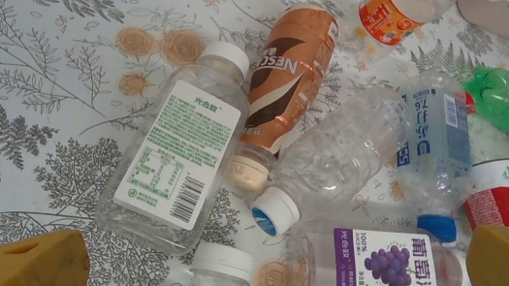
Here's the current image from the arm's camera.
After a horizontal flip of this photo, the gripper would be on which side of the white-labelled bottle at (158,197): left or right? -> left
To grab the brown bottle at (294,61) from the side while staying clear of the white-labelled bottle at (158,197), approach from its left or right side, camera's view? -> right
